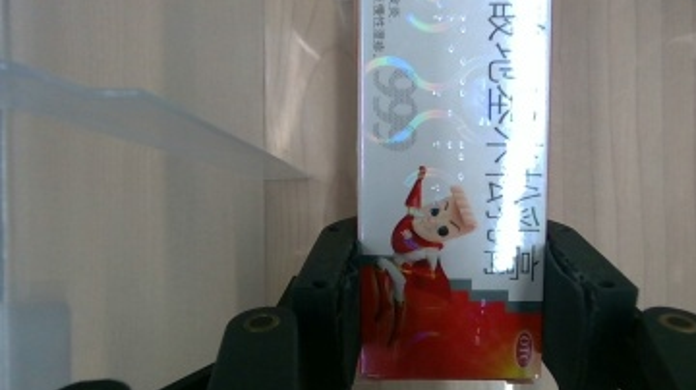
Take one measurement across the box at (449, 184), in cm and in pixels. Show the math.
True size ≈ 3.7 cm
Opposite edges: (360, 184), (546, 186)
Size in pixels = √((546 - 360)² + (186 - 184)²) = 186 px
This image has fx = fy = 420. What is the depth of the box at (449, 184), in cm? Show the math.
Depth = focal length · true size / size in pixels = 420 · 3.7 / 186 = 8.4 cm
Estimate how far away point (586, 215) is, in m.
0.144
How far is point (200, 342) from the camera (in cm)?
14.6
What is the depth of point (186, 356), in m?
0.146
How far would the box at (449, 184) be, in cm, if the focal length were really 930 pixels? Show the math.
Depth = focal length · true size / size in pixels = 930 · 3.7 / 186 = 18.5 cm
